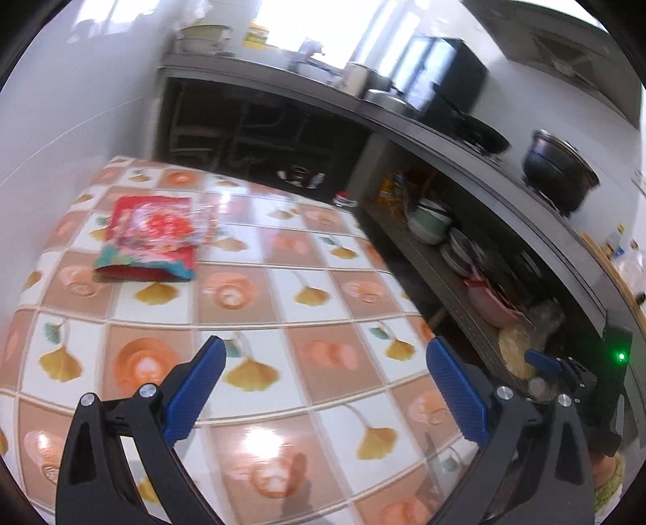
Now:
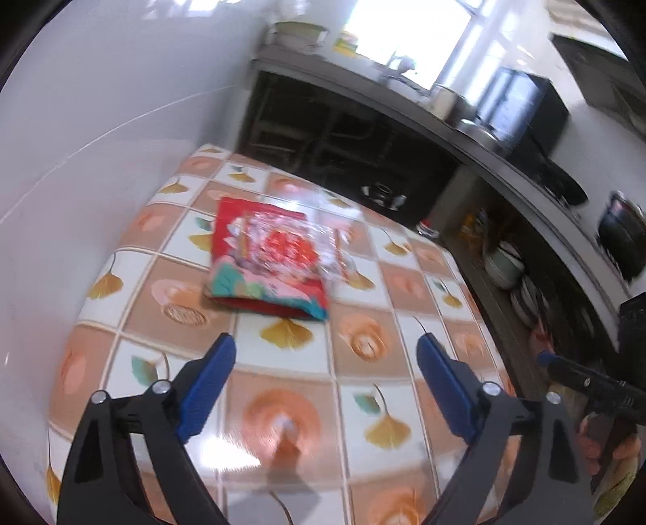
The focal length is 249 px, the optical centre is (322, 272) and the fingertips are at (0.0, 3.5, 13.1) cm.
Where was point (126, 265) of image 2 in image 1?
[45, 261]
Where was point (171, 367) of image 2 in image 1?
[70, 327]
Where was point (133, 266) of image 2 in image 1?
[49, 261]
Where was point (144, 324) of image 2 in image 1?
[54, 300]
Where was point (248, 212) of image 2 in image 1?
[137, 205]
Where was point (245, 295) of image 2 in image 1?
[117, 264]
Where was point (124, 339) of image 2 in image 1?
[41, 313]
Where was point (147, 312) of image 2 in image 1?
[56, 291]
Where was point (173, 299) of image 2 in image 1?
[73, 279]
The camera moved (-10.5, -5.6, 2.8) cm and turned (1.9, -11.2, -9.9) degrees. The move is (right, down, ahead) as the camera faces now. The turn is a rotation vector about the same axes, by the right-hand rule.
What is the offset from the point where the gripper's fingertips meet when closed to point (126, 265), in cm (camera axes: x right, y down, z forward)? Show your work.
Same point in image 1: (45, 261)
Lens distortion: too large to triangulate
Depth by eye ≈ 19.5 cm
Right of the camera ≈ -20.1 cm
Down from the camera ≈ -0.7 cm
From the fingertips = (right, down, depth) - fingertips = (-20.1, -0.7, 19.5) - (0.0, 3.5, 13.1) = (-20.1, -4.2, 6.4) cm
Between the fingers? no
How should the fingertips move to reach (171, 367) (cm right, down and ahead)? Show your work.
Same point in image 1: (70, 327)
Lens distortion: too large to triangulate
Depth by eye ≈ 15.9 cm
Right of the camera ≈ -11.9 cm
Down from the camera ≈ 7.5 cm
From the fingertips = (right, down, depth) - fingertips = (-11.9, 7.5, 15.9) - (0.0, 3.5, 13.1) = (-11.9, 4.0, 2.8) cm
Between the fingers? no
